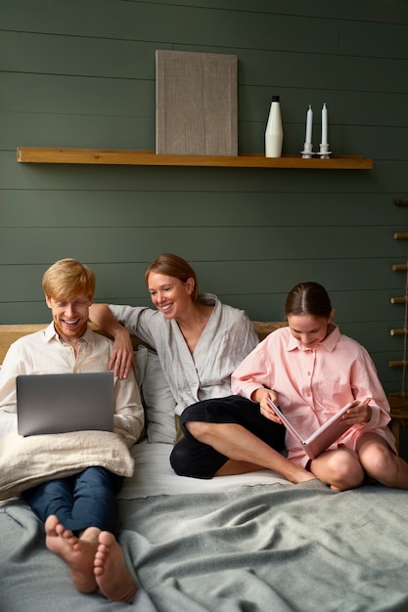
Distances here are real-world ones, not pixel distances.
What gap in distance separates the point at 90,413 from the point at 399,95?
6.99ft

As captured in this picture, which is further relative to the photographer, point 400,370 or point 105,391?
point 400,370

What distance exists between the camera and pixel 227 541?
7.01ft

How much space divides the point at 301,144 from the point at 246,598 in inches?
85.4

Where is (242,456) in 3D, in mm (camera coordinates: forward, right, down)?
(2680, 139, 545)

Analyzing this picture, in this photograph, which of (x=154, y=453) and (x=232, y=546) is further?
(x=154, y=453)

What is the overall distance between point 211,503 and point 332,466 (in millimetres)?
429

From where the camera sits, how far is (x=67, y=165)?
3121 mm

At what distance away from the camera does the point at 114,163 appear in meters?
3.09

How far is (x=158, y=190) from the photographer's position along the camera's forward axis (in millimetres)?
3244

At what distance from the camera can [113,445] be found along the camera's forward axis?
2.46 meters

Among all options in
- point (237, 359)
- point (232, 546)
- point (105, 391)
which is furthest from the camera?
point (237, 359)

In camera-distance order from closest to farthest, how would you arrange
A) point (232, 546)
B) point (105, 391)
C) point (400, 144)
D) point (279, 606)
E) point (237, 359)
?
1. point (279, 606)
2. point (232, 546)
3. point (105, 391)
4. point (237, 359)
5. point (400, 144)

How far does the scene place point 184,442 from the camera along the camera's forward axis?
2693 millimetres

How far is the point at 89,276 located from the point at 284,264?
1.07m

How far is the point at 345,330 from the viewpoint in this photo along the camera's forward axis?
11.6ft

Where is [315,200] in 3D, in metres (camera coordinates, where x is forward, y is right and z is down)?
(3.45, 0.52, -0.49)

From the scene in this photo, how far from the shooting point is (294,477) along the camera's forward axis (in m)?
2.62

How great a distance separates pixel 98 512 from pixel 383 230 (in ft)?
6.82

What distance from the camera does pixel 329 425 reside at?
7.90 ft

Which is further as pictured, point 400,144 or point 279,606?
point 400,144

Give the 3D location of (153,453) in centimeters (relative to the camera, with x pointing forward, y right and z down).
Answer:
(286, -20, 57)

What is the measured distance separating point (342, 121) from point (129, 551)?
223cm
